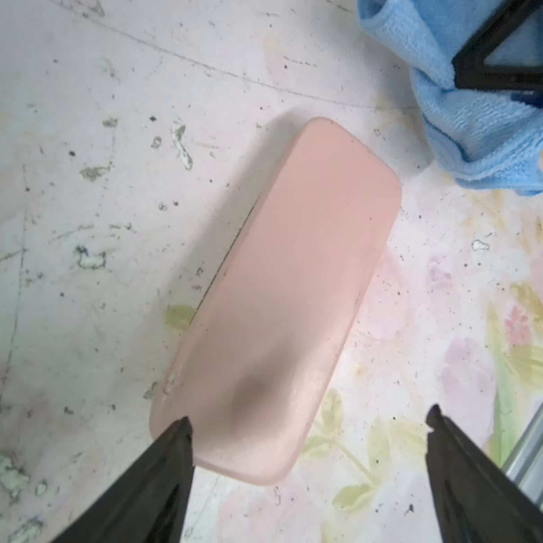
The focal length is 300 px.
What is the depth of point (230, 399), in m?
0.131
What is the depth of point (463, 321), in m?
0.225
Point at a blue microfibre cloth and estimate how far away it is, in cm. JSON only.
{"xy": [490, 132], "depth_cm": 15.1}
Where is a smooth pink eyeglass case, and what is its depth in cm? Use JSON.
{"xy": [249, 374], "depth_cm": 13.4}
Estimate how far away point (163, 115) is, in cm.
15.5
